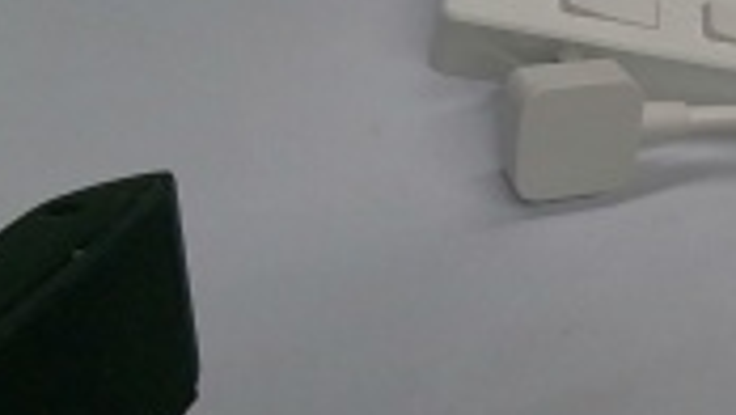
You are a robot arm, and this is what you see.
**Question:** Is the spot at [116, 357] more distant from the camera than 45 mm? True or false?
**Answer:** true

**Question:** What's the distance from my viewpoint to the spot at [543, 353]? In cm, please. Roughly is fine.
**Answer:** 23 cm

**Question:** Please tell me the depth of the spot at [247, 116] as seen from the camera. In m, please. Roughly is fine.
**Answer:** 0.27 m

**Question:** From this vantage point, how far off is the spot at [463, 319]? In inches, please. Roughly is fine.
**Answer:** 9 in

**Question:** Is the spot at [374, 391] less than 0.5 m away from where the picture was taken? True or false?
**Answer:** true

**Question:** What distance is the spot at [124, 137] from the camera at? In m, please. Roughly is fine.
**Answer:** 0.26 m

